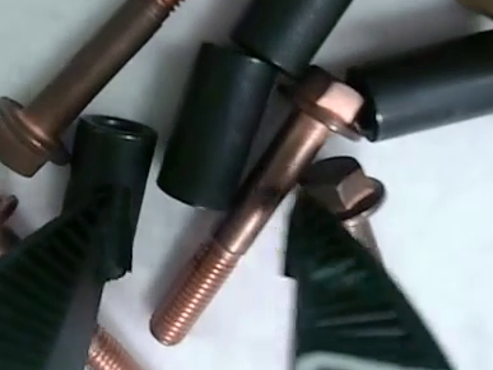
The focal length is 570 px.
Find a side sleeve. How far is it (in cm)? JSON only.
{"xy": [445, 81], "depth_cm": 11.3}
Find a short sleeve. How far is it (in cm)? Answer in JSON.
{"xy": [110, 156], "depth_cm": 12.3}
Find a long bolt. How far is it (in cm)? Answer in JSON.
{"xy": [128, 23], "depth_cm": 12.3}
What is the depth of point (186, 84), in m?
0.13
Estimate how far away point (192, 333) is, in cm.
14.2
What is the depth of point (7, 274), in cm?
10.1
